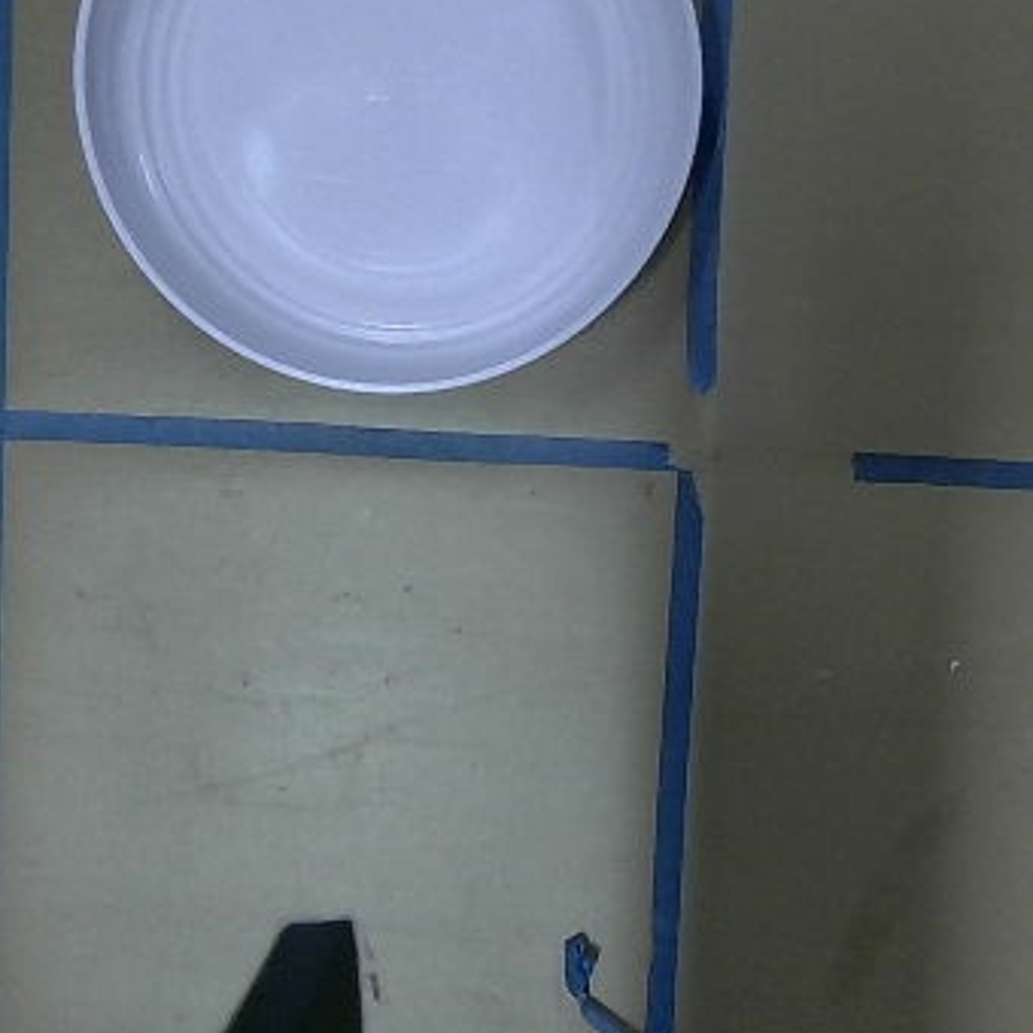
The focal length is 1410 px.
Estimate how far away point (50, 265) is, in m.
0.460
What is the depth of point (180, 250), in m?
0.447
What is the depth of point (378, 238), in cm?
45.6
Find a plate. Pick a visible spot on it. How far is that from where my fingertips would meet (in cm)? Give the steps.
Where the fingertips would meet: pixel (797, 933), depth ≈ 16.0 cm
Plate: pixel (387, 56), depth ≈ 45.2 cm
Ahead = object depth - fingertip depth = 45.2 - 16.0 = 29.2 cm
Right of the fingertips ≈ -10.9 cm
Down from the fingertips ≈ -17.7 cm
Straight-line distance = √(ahead² + right² + down²) = √(29.2² + (-10.9)² + (-17.7)²) = 35.8 cm
